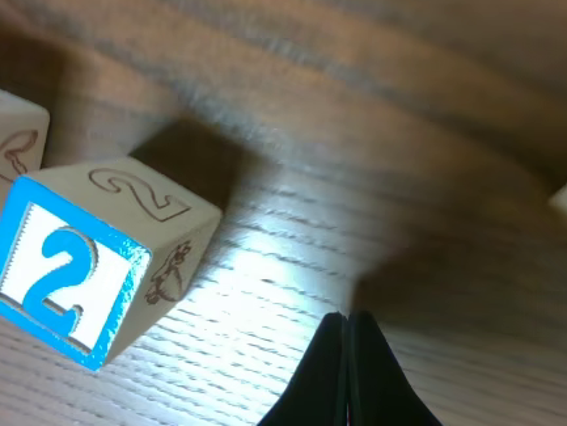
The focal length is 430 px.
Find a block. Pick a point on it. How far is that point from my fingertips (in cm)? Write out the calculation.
Where the fingertips would meet: pixel (340, 344), depth ~ 9.5 cm
Block: pixel (105, 230), depth ~ 7.5 cm
Forward = object depth - fingertip depth = 7.5 - 9.5 = -2.0 cm
Right of the fingertips ~ -4.2 cm
Down from the fingertips ~ -2.7 cm
Total distance = sqrt(forward**2 + right**2 + down**2) = sqrt((-2.0)**2 + (-4.2)**2 + (-2.7)**2) = 5.4 cm
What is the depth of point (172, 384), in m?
0.12
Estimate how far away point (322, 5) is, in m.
0.09
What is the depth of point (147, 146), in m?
0.10
